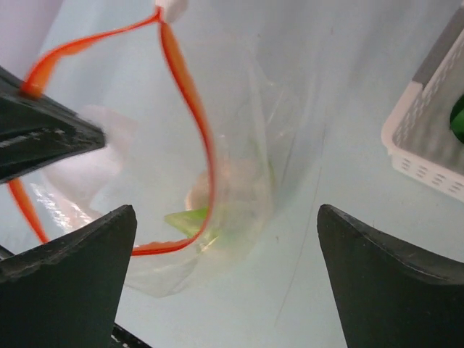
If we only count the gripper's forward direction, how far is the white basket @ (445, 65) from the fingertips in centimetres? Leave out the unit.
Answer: 18.9
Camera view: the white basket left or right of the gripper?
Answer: right
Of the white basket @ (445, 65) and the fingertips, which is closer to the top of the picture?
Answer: the white basket @ (445, 65)
